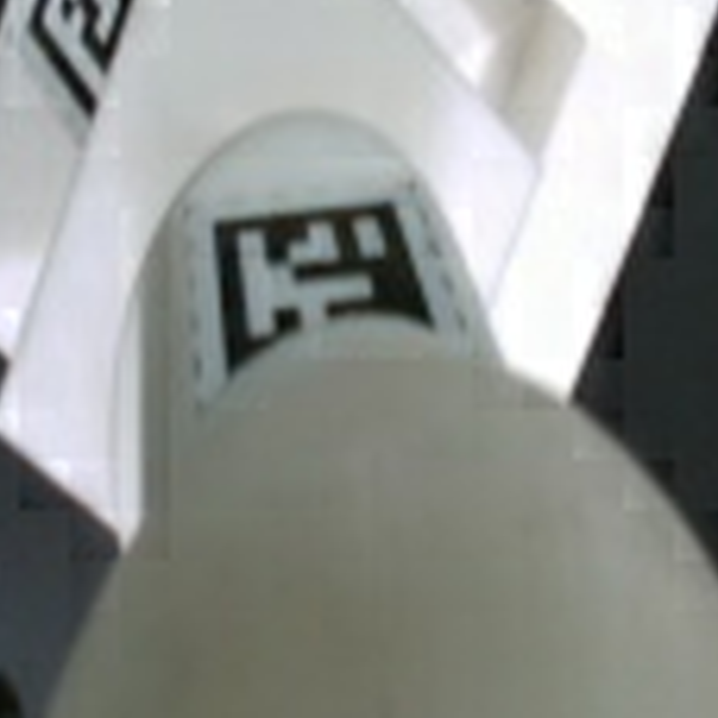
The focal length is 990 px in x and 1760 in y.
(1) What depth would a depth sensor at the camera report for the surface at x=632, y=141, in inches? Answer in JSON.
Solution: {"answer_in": 7.3}
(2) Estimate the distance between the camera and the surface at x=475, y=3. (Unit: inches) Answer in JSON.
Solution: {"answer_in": 7.5}
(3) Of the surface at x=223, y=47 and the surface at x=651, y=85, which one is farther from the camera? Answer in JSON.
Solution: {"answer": "surface at x=651, y=85"}
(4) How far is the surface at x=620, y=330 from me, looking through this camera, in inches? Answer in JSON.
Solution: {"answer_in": 8.8}
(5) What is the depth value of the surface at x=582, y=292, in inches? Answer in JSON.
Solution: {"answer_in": 7.4}
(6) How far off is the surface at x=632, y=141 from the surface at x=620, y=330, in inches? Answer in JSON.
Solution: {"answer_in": 1.8}
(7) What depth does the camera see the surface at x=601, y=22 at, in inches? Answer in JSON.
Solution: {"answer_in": 7.0}
